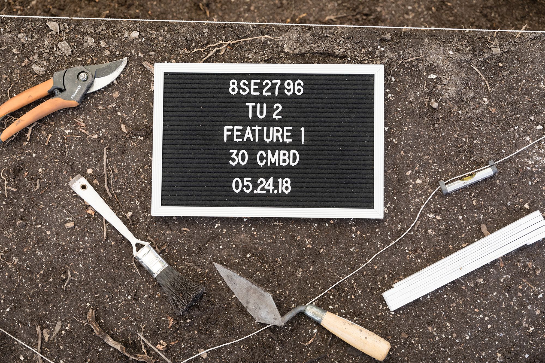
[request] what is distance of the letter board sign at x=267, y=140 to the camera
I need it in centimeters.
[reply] It's 57.0 cm away.
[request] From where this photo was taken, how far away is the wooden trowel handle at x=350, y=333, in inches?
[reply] The wooden trowel handle at x=350, y=333 sits about 21.3 in away.
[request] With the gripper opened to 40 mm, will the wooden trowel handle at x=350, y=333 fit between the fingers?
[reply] Yes
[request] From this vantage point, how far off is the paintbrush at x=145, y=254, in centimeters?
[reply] Close to 55.9 cm.
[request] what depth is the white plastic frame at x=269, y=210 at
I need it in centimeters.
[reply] I'd say 56.4 cm.
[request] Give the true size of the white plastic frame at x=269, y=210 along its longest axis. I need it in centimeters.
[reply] 31.0 cm or so.
